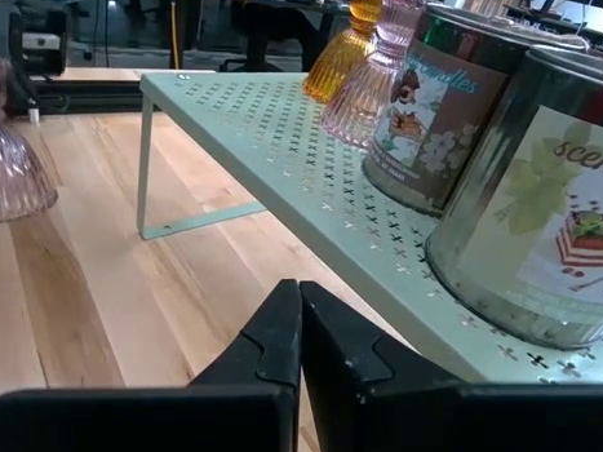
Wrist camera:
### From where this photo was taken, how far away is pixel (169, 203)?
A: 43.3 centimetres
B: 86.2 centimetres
A: 43.3 centimetres

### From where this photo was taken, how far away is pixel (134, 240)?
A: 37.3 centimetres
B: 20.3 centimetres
A: 37.3 centimetres

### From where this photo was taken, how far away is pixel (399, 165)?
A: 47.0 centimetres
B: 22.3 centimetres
B: 22.3 centimetres

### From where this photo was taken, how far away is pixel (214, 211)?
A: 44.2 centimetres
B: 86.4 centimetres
A: 44.2 centimetres

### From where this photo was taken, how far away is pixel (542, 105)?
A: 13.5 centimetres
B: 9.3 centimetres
A: 13.5 centimetres

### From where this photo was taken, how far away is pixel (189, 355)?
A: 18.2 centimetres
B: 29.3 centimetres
B: 29.3 centimetres

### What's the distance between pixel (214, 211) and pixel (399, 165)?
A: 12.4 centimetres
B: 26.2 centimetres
B: 26.2 centimetres

